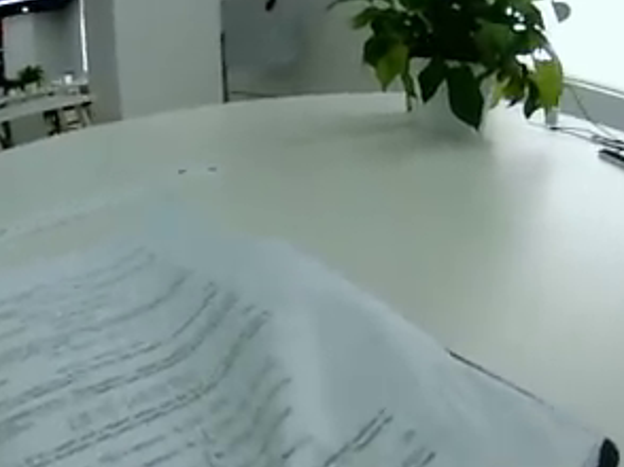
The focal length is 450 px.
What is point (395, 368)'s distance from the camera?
166 mm

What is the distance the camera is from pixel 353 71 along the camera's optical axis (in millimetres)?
2762

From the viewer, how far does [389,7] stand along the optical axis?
2.375ft

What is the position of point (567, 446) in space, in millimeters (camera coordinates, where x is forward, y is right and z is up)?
(125, 92, -70)

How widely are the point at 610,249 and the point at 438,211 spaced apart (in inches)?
6.18

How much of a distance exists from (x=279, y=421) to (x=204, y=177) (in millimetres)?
346

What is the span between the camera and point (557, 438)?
0.129 metres

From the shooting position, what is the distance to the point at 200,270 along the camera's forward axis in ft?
0.800

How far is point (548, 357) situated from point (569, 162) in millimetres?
572

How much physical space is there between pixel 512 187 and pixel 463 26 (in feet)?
1.112

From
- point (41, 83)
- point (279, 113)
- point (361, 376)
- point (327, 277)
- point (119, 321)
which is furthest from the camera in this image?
point (41, 83)

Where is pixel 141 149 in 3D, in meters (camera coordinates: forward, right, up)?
(0.599, -0.240, 0.126)

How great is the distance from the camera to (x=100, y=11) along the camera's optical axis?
233.9 cm

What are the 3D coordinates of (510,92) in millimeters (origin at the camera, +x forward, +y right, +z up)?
(732, 359, 268)

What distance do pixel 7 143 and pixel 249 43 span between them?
8.680 ft

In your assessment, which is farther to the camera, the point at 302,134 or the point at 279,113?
the point at 279,113

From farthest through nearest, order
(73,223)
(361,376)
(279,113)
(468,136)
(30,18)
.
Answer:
(30,18), (279,113), (468,136), (73,223), (361,376)

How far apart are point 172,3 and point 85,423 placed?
114.00 inches

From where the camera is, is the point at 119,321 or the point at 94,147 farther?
the point at 94,147

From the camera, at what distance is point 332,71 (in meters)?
2.877

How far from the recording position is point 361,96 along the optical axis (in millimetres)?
1252

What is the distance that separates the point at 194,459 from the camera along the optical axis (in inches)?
4.86

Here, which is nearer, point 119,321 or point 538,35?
point 119,321
